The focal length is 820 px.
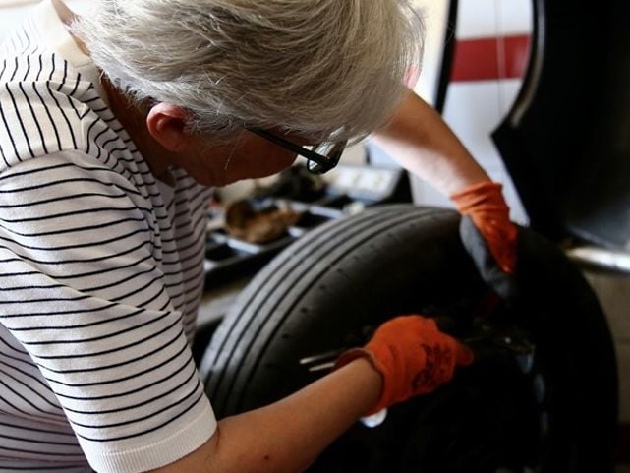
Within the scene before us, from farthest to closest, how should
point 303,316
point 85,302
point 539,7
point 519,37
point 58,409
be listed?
point 519,37, point 539,7, point 303,316, point 58,409, point 85,302

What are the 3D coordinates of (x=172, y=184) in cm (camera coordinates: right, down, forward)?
(-16, -6, 93)

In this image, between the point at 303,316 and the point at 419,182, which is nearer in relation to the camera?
the point at 303,316

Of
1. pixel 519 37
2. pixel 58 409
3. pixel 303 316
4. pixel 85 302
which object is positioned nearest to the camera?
pixel 85 302

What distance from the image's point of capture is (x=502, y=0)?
202cm

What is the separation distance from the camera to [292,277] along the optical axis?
1.12 m

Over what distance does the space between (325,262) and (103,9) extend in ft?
1.66

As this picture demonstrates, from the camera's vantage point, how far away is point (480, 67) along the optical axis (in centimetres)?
208

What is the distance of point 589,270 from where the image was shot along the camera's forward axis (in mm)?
1564

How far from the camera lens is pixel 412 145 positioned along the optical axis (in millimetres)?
1226

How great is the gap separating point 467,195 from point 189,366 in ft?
2.08

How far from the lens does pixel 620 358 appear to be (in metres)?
2.09

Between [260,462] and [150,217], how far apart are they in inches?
10.3

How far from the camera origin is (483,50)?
2.06m

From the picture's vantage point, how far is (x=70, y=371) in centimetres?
70

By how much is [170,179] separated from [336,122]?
9.5 inches

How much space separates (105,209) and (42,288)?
0.08m

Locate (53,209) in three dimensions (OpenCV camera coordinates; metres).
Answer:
(-0.22, -0.02, 0.68)

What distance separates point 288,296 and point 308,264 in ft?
0.22

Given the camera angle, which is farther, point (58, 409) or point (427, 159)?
point (427, 159)

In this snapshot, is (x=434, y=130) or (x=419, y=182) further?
(x=419, y=182)

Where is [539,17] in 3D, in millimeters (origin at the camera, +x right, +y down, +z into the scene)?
(456, -447, 1676)

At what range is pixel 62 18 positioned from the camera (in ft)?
2.91
